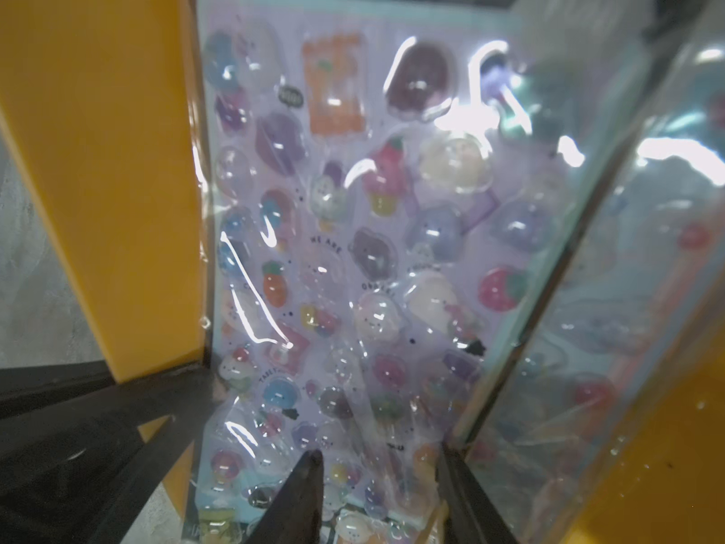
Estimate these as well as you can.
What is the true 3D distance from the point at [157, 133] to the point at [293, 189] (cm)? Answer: 3.8
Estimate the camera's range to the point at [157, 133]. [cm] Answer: 8.6
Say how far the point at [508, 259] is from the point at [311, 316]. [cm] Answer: 6.1
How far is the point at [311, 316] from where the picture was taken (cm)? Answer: 10.1
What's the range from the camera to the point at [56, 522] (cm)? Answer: 9.9
